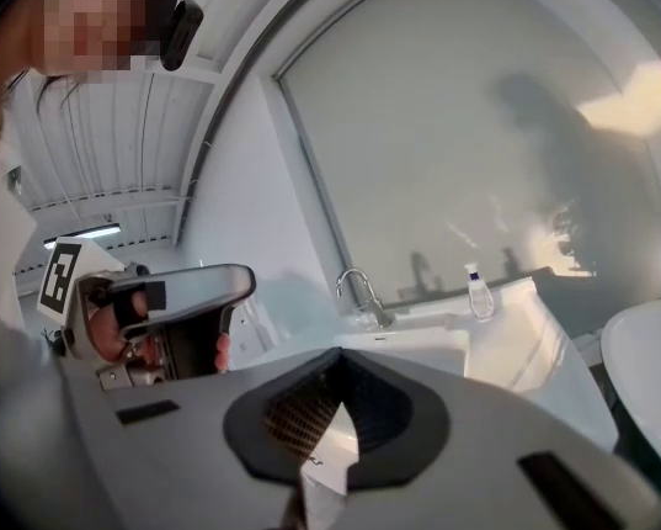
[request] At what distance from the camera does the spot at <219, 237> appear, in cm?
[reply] 167.2 cm
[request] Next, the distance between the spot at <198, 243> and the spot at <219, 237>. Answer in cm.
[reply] 92.7 cm
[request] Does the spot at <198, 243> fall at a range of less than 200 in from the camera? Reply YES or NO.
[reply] YES
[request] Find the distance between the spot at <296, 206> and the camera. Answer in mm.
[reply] 903 mm
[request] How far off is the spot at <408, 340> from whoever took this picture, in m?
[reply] 0.539 m
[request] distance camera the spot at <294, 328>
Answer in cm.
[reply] 115.2 cm
